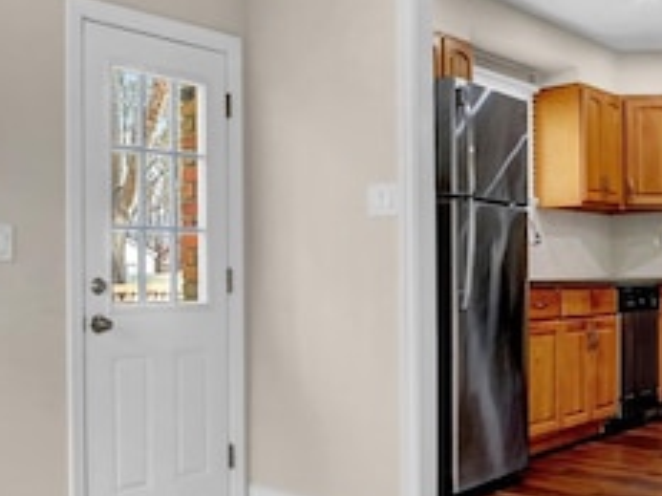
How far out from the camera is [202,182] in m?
3.80

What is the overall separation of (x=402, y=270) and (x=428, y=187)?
0.34 metres

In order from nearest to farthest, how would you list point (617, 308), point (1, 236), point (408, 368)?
point (1, 236) < point (408, 368) < point (617, 308)

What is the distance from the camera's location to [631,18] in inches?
225

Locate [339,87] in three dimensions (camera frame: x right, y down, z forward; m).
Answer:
(0.02, -0.65, 3.74)

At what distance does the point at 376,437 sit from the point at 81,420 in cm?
115

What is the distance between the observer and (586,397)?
5.34m

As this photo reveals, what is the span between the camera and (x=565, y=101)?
5999mm

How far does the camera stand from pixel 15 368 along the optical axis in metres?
3.04

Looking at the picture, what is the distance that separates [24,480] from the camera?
3052 mm

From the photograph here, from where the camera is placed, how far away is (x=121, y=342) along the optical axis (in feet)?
11.2

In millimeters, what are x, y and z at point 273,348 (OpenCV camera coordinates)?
(-264, 437, 3916)

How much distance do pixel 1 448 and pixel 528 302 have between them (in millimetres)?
2687

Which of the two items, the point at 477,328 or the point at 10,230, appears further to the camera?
the point at 477,328

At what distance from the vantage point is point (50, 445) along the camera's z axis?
3145 millimetres

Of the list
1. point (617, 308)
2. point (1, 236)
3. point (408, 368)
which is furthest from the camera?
point (617, 308)

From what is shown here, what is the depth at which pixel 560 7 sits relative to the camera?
5.37 m

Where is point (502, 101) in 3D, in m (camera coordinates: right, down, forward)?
(0.74, -0.65, 4.22)

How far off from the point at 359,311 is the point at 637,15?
9.92 feet

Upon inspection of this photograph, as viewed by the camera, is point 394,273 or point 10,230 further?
point 394,273

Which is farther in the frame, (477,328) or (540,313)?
(540,313)

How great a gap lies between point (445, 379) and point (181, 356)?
3.49 ft

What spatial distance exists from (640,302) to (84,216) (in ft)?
13.3
